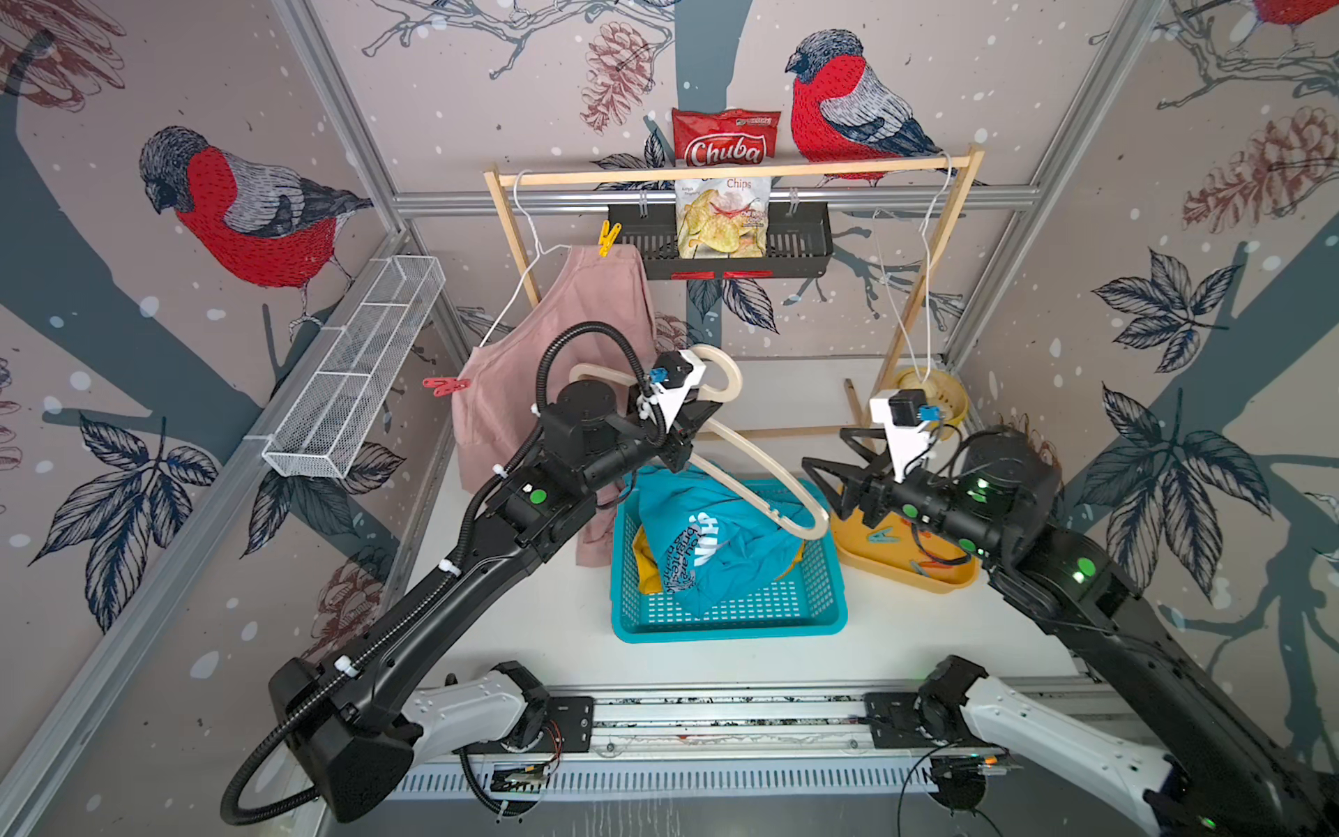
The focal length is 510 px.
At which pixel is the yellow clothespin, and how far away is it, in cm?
(608, 235), 78.2 cm
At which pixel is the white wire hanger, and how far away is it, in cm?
(876, 215), 102.1 cm
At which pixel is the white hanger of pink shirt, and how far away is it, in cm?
(542, 249), 68.3 cm
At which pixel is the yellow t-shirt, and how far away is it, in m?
(647, 554), 0.862 m
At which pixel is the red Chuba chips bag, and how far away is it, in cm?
(717, 219), 87.1 cm
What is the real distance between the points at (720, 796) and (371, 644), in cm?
54.3
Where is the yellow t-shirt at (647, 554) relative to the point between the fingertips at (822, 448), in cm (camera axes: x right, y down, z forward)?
-23.2, 20.3, 24.3
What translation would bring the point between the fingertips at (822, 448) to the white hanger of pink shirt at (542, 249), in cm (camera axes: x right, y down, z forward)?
-36.0, -26.2, 6.4
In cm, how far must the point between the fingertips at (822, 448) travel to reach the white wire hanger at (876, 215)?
63.0
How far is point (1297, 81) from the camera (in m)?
0.561
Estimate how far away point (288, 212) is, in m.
0.733
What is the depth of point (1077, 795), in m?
0.704
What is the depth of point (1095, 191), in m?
0.836
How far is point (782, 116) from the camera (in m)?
0.864
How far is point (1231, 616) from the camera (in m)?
0.645
